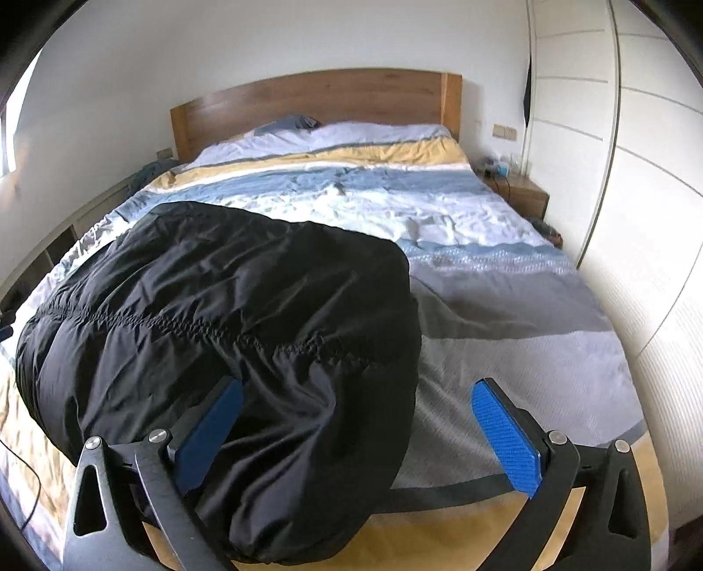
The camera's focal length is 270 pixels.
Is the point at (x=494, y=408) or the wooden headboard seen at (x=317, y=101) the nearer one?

The point at (x=494, y=408)

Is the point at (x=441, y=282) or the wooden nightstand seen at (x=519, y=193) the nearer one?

The point at (x=441, y=282)

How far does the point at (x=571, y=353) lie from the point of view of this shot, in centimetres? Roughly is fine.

Around 30 centimetres

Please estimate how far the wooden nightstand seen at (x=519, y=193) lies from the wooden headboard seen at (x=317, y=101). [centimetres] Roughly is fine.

Around 123 centimetres

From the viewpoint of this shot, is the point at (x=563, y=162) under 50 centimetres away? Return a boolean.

False

